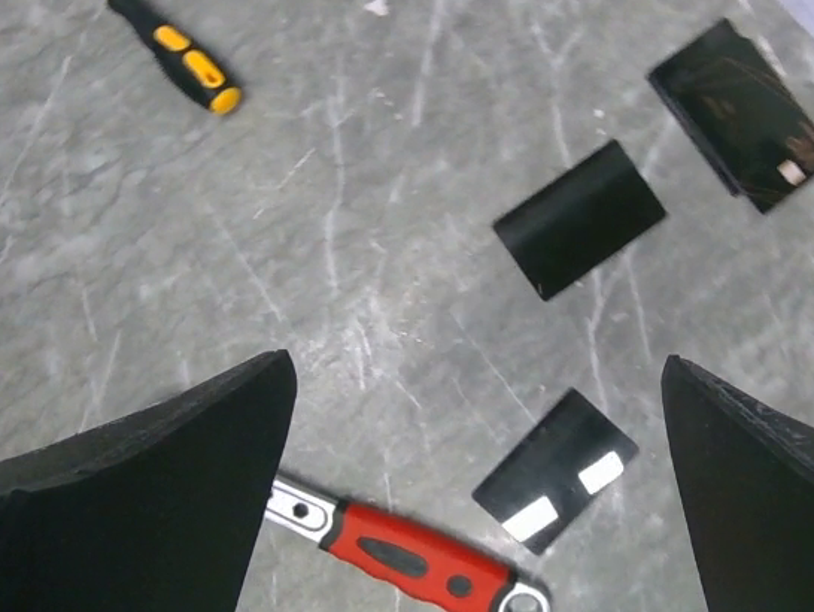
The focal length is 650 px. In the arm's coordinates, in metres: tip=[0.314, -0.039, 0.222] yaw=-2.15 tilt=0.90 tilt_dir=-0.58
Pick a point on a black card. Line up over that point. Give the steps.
Black card: pixel (743, 118)
Spot straight below the gripper: (492, 328)
Error right in the image ≈ 0.138 m
Error up in the image ≈ 0.119 m
Image right, in the arm's axes = (cos(yaw), sin(yaw)) = (cos(-2.15), sin(-2.15)) = (-0.547, -0.837)
Image up, in the arm's axes = (-sin(yaw), cos(yaw)) = (0.837, -0.547)
Move = error right × image right + error up × image up = 0.138 × (-0.547, -0.837) + 0.119 × (0.837, -0.547) = (0.024, -0.181) m
Target = tip + move = (0.314, -0.039) + (0.024, -0.181) = (0.338, -0.220) m
Length of the move = √(0.024² + (-0.181)²) = 0.183 m
Lined up before the move (within 0.02 m)? 0.183 ≥ 0.02, so no
